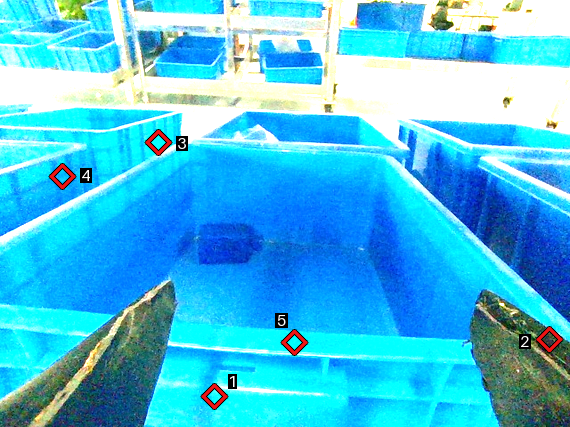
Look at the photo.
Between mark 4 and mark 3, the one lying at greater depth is mark 3.
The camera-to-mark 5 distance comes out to 15.5 cm.
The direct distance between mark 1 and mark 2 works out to 13.8 cm.
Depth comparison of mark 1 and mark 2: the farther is mark 1.
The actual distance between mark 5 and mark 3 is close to 80.4 cm.
